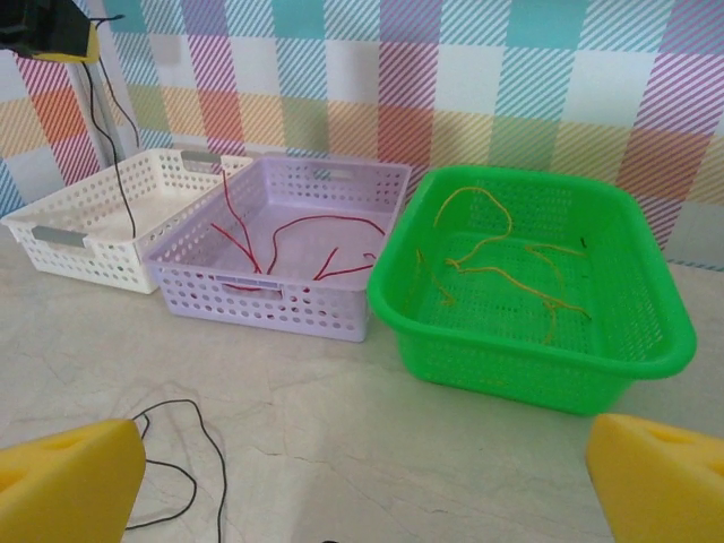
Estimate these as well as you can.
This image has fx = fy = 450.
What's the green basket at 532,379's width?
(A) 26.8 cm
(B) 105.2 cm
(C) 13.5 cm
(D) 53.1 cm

(A)

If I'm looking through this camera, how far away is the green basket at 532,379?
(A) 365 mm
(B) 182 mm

(A)

